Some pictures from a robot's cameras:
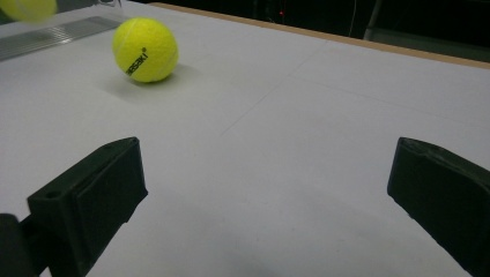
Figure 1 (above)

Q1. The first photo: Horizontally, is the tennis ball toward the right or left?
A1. left

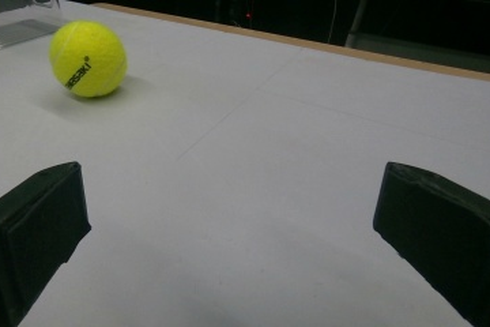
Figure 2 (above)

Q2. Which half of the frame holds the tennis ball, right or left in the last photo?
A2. left

